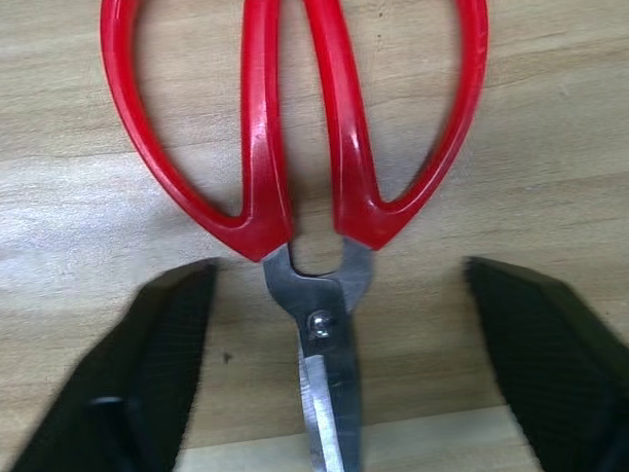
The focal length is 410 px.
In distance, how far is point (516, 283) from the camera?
0.271 ft

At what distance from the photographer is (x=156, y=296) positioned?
0.08 meters

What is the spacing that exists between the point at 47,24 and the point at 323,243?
0.287ft

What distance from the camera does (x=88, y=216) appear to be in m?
0.10

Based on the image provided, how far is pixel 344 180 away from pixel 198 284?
0.04 meters

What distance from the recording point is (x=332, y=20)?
0.307ft

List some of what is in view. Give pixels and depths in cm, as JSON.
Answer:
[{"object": "red-handled scissors", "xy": [263, 124], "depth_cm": 9.5}]

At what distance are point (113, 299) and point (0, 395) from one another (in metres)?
0.04

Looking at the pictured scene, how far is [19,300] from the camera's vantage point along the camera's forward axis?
107 millimetres

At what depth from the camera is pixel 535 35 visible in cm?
9.9

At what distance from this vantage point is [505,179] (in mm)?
103

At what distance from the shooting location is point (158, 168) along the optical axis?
0.10 metres

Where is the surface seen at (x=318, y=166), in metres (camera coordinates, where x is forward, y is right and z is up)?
(0.102, 0.001, 0.018)

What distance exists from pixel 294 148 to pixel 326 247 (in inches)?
1.02

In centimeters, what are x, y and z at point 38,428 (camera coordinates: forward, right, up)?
(5.5, -3.8, -2.7)
